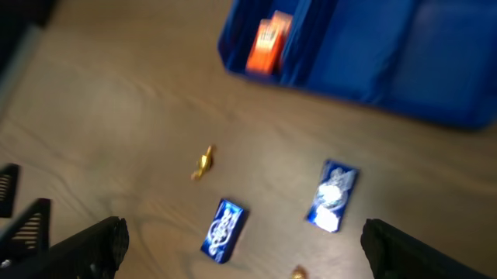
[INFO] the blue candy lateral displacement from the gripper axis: Right: 9.1 cm.
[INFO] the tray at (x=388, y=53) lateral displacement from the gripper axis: Right: 16.9 cm.
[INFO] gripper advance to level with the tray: 25.4 cm.
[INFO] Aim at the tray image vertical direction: Up.
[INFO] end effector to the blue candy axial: 15.0 cm.
